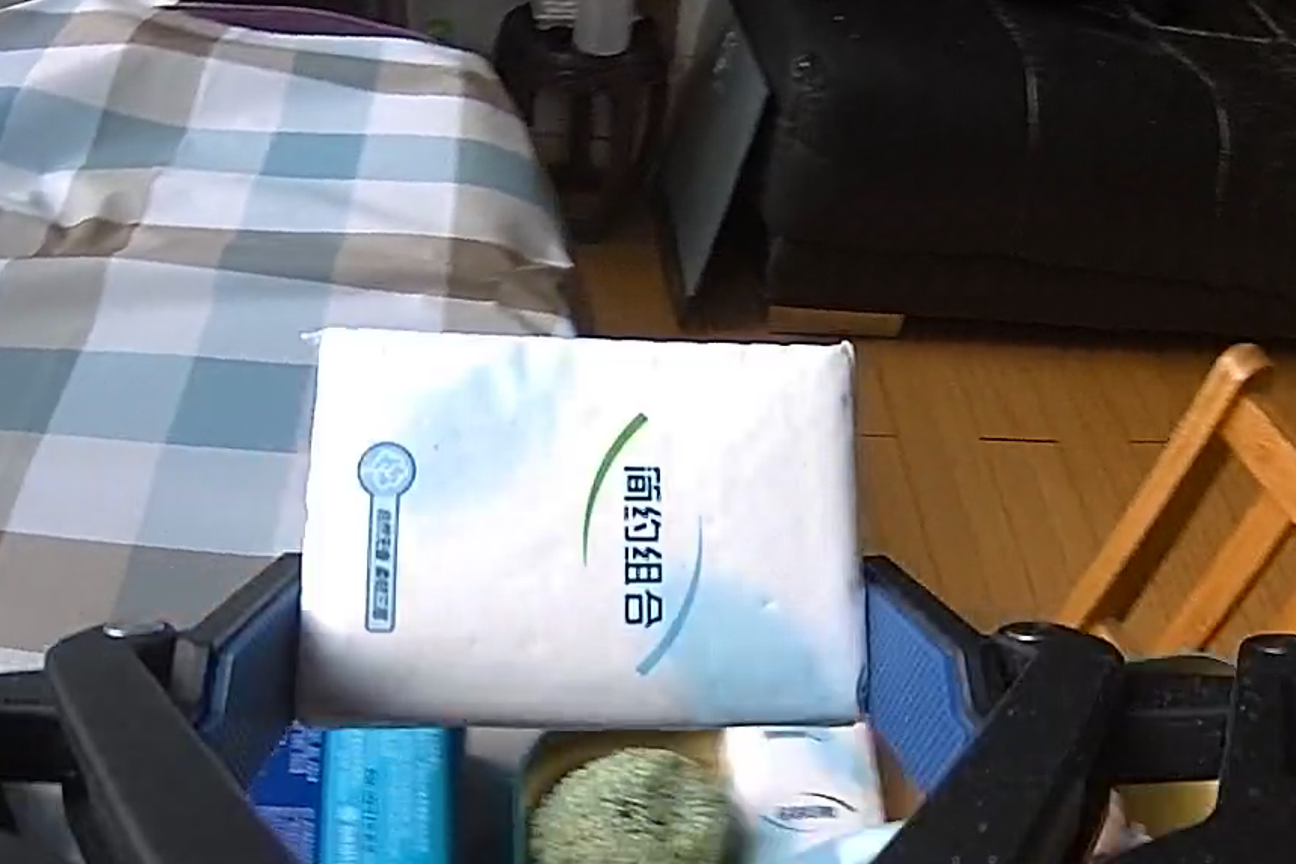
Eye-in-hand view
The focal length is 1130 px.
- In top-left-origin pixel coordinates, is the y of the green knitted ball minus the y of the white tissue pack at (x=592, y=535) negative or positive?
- positive
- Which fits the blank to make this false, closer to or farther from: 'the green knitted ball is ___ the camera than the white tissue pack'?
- closer to
